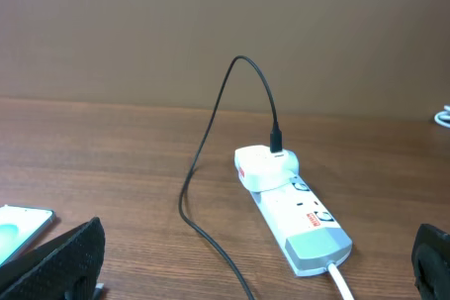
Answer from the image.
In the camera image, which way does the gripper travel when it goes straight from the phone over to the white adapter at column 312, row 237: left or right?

Right

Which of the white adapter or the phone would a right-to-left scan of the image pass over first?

The white adapter

